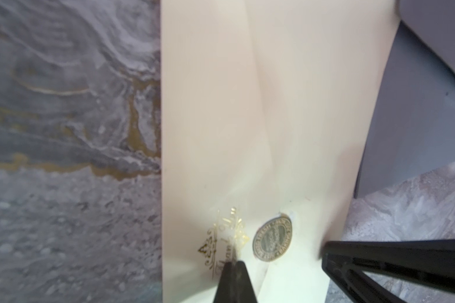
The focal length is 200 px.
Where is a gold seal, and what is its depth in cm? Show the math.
Pixel: (272, 240)
Opposite edges: (254, 256), (291, 223)
Apparent size = sqrt((291 - 254)^2 + (256 - 223)^2) = 50 px
True size: about 2.5 cm
Depth = focal length * true size / apparent size = 200 * 2.5 / 50 = 10.0 cm
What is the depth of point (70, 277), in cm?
6.9
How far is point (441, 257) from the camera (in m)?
0.082
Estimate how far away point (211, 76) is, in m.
0.070
